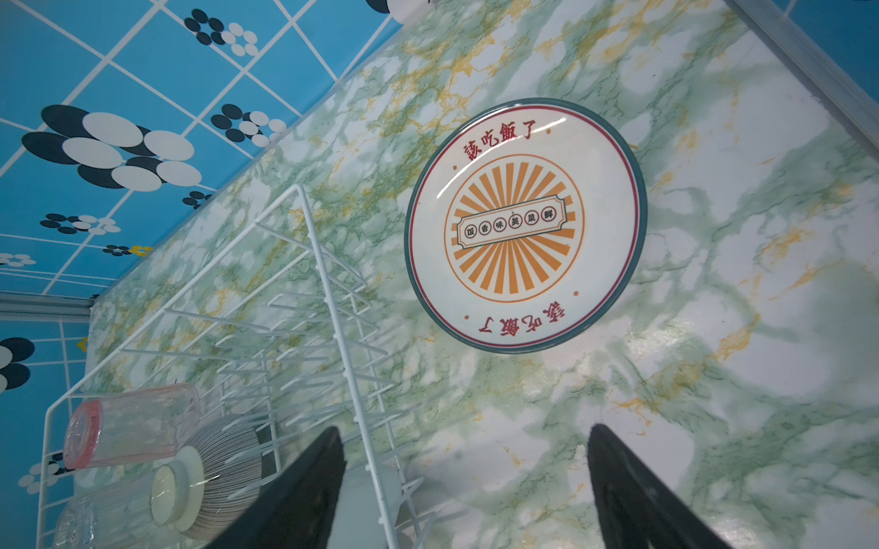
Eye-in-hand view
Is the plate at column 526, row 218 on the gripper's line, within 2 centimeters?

No.

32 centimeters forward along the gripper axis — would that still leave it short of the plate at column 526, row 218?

No.

